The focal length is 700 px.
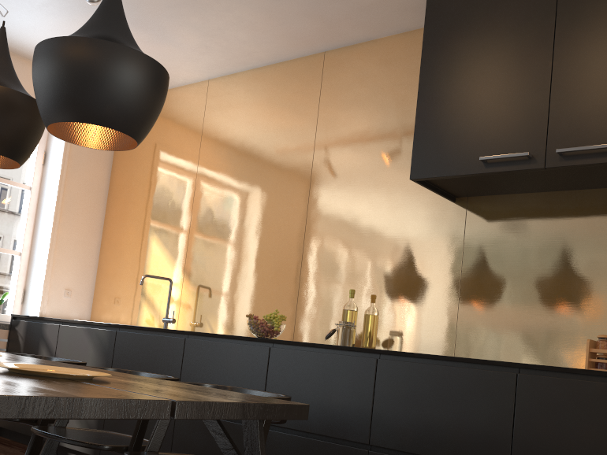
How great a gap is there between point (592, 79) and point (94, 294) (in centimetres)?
407

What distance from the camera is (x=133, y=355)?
409cm

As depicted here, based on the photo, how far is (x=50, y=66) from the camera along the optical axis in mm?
1993

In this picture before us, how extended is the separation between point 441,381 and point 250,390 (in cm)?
80

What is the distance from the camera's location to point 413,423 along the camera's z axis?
114 inches

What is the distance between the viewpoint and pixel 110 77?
6.53 feet

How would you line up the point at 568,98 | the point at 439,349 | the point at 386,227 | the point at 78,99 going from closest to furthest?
1. the point at 78,99
2. the point at 568,98
3. the point at 439,349
4. the point at 386,227

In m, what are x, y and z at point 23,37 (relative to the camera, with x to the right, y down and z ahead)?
(-1.94, -1.32, 4.86)

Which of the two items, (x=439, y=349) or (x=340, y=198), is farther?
(x=340, y=198)

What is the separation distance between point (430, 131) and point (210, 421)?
190 cm

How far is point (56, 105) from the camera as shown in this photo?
6.57 feet

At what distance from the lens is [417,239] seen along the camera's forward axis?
389cm

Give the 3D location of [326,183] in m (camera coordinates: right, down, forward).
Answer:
(0.14, -0.27, 4.37)

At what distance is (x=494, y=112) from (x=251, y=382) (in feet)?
5.71

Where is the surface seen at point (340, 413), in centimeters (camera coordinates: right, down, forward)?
(17, 85, 313)

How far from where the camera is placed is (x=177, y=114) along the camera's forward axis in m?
5.42

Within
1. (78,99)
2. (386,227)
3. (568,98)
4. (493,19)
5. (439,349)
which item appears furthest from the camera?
(386,227)

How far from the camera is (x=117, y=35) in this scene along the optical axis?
6.89 ft

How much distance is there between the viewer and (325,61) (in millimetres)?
4591

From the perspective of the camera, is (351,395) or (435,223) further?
(435,223)

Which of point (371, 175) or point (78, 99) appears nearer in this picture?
point (78, 99)

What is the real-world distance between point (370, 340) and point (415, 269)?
1.56 feet

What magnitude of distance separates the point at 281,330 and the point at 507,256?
48.8 inches
